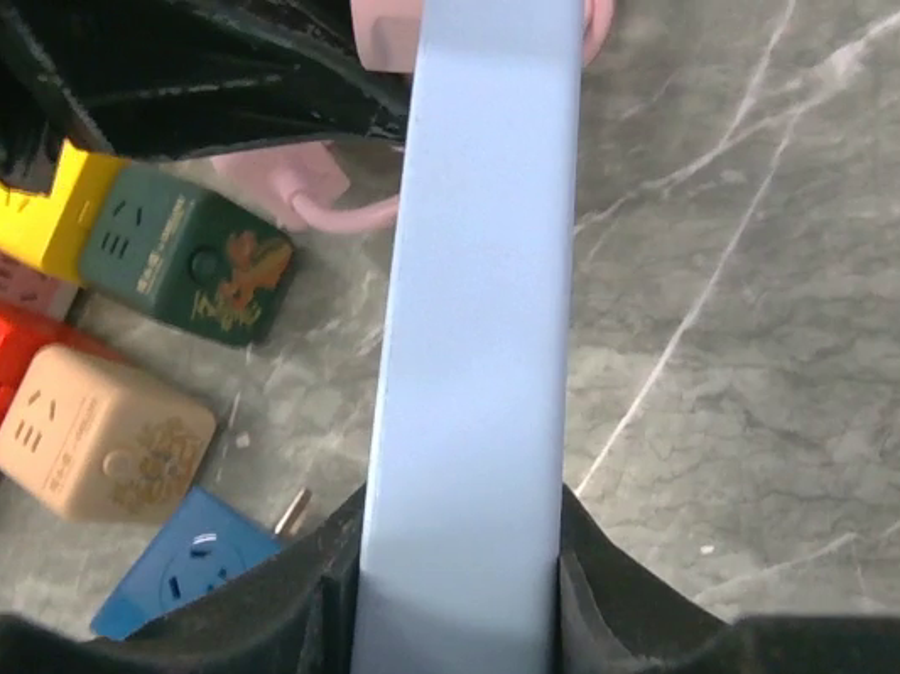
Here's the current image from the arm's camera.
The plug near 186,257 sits 11 in from the camera.
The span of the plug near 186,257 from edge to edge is 2 in.
